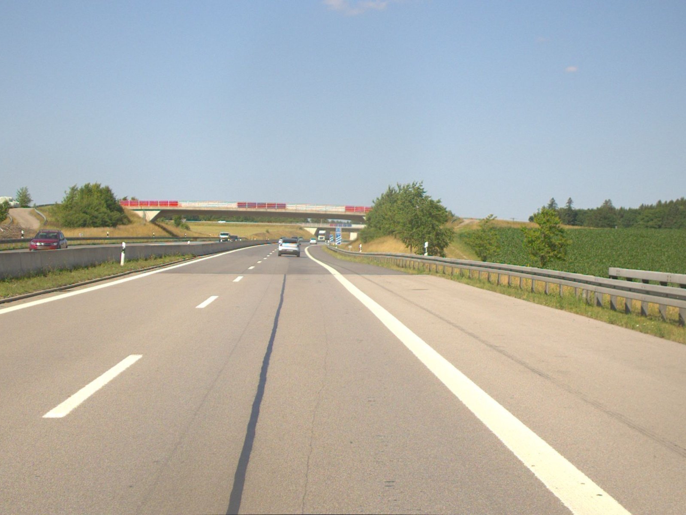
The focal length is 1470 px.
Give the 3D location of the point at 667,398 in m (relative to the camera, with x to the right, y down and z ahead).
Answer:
(3.03, 1.31, 13.79)

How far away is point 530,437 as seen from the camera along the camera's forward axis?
11.3 meters

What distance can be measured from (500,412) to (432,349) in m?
6.42

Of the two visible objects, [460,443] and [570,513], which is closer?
[570,513]

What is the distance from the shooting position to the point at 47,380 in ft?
48.8

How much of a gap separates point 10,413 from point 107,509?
14.1ft

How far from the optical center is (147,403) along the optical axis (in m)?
12.9

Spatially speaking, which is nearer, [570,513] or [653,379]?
[570,513]

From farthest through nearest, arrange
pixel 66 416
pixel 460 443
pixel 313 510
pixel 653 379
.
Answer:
pixel 653 379, pixel 66 416, pixel 460 443, pixel 313 510

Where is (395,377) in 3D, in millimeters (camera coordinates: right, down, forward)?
(551, 1245, 15374)

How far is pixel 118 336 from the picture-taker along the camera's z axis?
20.9m

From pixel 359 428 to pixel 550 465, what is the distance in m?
2.17

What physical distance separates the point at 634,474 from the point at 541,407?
11.5ft

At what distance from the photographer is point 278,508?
8.06 meters

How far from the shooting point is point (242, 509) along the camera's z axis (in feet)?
26.1

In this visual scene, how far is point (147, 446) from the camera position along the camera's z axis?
408 inches

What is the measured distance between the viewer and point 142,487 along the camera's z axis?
878 centimetres

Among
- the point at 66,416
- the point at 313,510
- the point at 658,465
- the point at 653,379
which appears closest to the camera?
the point at 313,510

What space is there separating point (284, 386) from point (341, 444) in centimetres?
395

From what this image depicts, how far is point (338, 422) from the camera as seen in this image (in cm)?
1180

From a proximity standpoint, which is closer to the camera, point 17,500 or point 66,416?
point 17,500

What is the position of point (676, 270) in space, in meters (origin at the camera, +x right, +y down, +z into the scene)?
(5.81, 0.22, 25.73)

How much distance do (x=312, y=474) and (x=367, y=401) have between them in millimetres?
3941
